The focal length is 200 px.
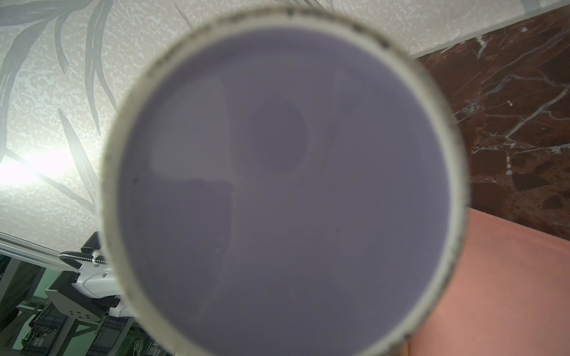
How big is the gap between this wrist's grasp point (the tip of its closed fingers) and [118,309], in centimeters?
37.7

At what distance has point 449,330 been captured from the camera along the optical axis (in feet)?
0.772

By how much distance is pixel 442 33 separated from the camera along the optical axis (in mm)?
474

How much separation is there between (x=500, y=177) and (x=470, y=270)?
12.4 centimetres

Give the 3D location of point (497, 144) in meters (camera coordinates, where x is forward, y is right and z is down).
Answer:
(0.285, 0.313, -0.047)

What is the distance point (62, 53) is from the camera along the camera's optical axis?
506 mm

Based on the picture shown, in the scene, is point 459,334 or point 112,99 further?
point 112,99

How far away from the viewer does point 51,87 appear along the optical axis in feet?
1.693

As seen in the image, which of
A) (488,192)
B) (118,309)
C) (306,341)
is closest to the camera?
(306,341)

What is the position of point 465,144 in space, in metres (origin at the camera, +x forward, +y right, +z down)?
(0.321, 0.300, -0.052)

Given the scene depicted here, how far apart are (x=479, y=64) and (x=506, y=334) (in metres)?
0.403

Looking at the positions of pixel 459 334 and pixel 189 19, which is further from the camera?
pixel 189 19

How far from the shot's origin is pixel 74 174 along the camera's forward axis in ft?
1.884

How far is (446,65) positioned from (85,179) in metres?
0.965

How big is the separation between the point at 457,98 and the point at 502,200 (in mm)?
210

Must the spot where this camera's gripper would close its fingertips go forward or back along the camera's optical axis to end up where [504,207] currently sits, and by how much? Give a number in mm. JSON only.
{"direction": "forward", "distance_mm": 153}

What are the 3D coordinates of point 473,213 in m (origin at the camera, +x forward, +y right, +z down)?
(0.266, 0.259, 0.042)

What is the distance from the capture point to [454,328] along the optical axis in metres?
0.233

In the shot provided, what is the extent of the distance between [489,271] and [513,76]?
0.941 ft

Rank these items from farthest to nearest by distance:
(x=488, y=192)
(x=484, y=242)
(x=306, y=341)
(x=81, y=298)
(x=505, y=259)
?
(x=81, y=298)
(x=488, y=192)
(x=484, y=242)
(x=505, y=259)
(x=306, y=341)

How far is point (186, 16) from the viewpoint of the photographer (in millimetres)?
557

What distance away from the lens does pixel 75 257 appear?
31.1 cm

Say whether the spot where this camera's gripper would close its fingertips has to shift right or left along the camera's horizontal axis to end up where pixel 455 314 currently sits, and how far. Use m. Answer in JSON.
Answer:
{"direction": "right", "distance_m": 0.210}

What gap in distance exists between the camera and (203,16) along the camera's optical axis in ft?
1.857

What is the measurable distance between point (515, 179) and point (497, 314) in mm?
155

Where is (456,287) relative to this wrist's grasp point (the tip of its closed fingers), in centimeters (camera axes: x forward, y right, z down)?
(15.2, 22.0, 7.5)

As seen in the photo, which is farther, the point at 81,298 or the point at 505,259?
the point at 81,298
